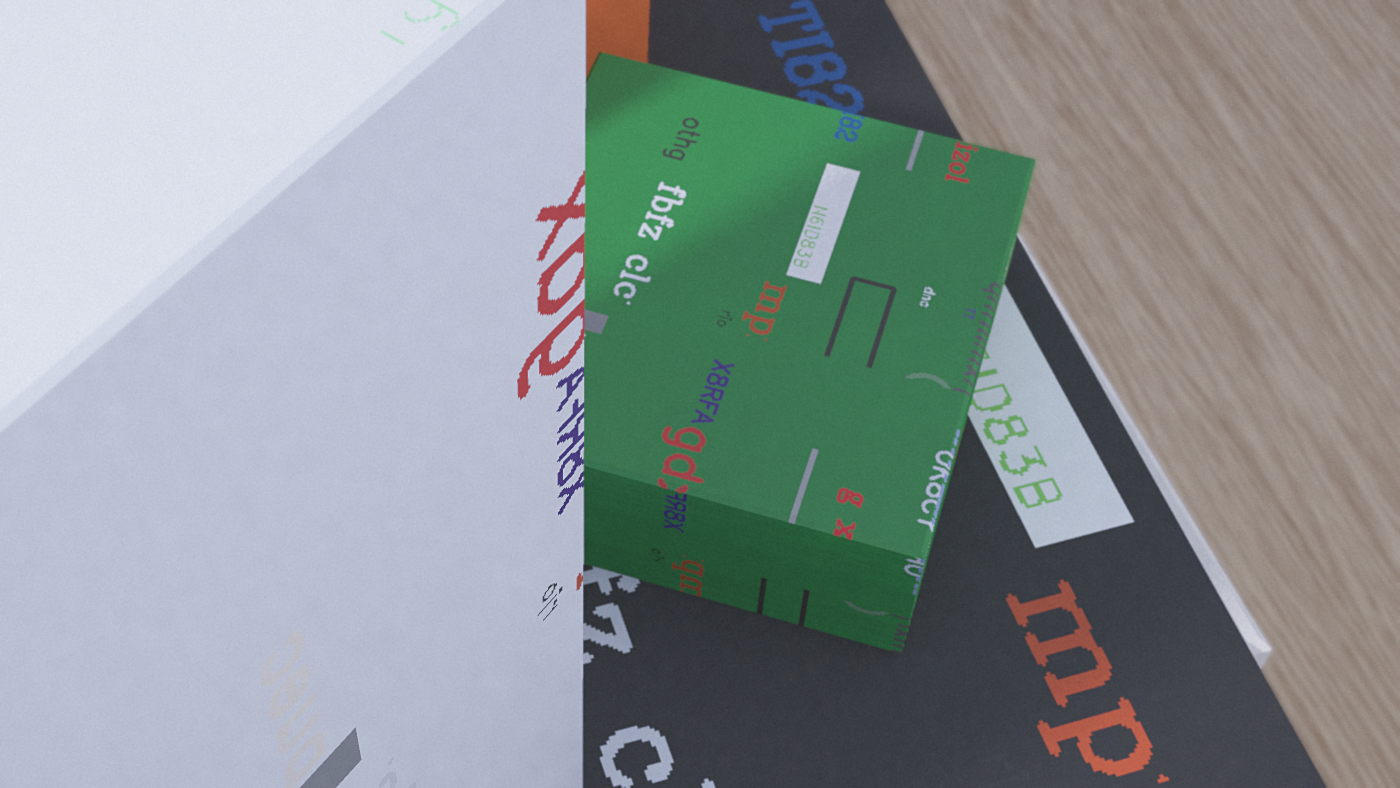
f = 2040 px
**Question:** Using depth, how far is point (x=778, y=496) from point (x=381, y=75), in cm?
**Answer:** 15.1

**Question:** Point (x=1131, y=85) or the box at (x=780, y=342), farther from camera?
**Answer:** point (x=1131, y=85)

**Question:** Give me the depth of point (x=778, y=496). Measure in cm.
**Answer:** 30.0

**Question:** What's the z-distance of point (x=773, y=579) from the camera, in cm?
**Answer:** 31.1

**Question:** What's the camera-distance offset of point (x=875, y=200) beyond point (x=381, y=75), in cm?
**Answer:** 17.8

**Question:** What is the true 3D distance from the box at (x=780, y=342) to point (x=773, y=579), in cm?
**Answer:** 3.7

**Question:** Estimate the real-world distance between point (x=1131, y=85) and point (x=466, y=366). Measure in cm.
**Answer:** 147.7

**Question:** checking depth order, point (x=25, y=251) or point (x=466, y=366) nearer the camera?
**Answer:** point (x=25, y=251)

